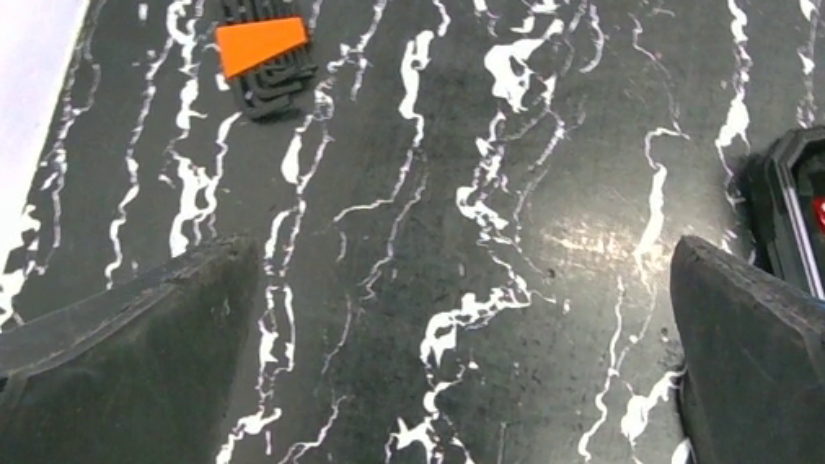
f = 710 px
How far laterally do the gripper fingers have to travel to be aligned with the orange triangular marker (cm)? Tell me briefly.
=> Approximately 11.6 centimetres left.
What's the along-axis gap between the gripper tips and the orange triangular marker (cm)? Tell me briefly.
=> 21.9 centimetres.
